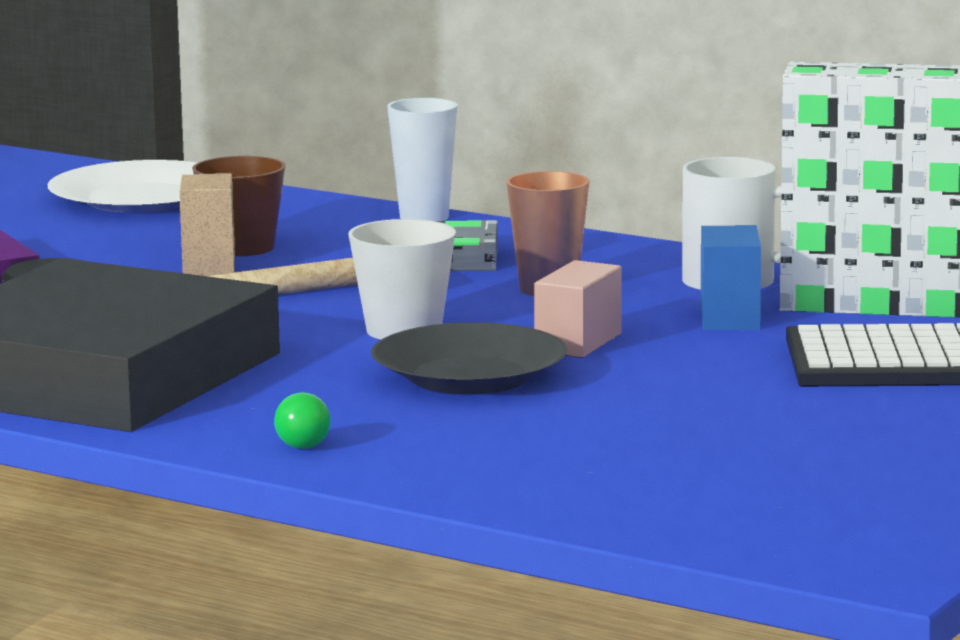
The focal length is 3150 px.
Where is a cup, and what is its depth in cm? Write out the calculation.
Position in the image: (402, 273)
Opposite edges: (358, 283), (450, 266)
Span in the image = sqrt((450 - 358)**2 + (283 - 266)**2) = 94 px
Physical span ~ 7.9 cm
Depth = focal length * physical span / span in the image = 3150 * 7.9 / 94 = 264.7 cm
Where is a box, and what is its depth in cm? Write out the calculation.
Position in the image: (207, 224)
Opposite edges: (181, 225), (233, 223)
Span in the image = sqrt((233 - 181)**2 + (225 - 223)**2) = 52 px
Physical span ~ 4.7 cm
Depth = focal length * physical span / span in the image = 3150 * 4.7 / 52 = 284.7 cm
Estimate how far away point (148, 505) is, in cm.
415.4
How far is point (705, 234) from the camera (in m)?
2.710
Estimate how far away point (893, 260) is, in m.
2.713
